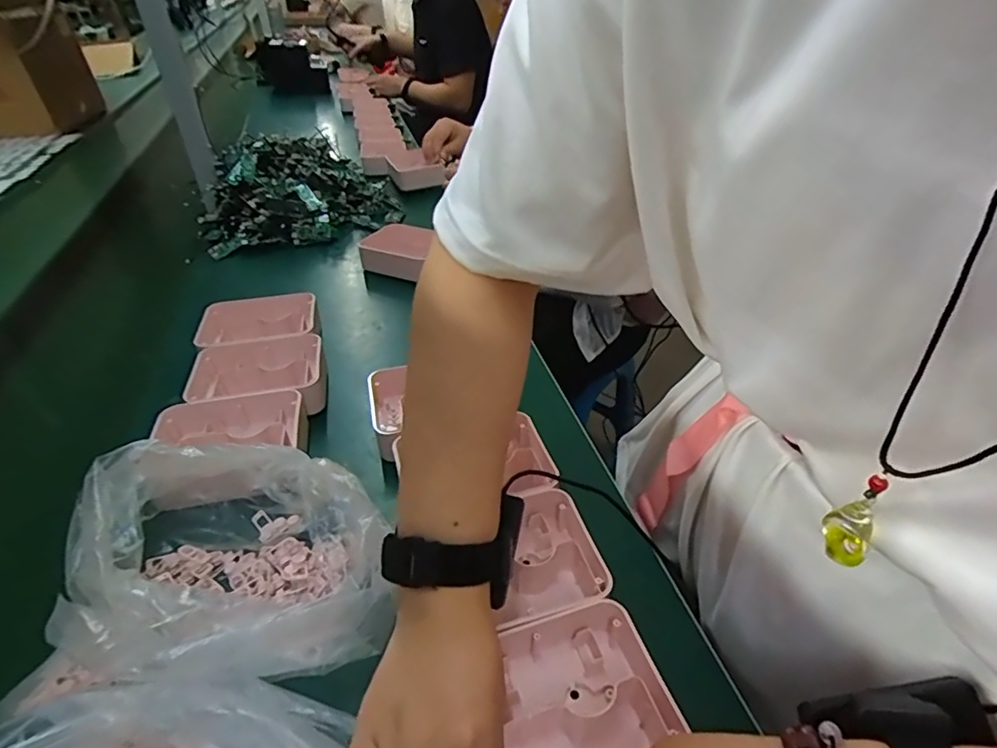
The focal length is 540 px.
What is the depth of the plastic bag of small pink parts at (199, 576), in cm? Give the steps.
Edges: (49, 618), (394, 618)
Real size: about 23.7 cm
Size in the image = 394 - 49 = 345 px
Depth = focal length * real size / size in the image = 540 * 23.7 / 345 = 37.1 cm
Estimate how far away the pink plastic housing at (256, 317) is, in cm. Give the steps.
Edges: (198, 327), (317, 311)
Real size: about 14.2 cm
Size in the image = sqrt((317 - 198)^2 + (327 - 311)^2) = 120 px
Depth = focal length * real size / size in the image = 540 * 14.2 / 120 = 63.9 cm
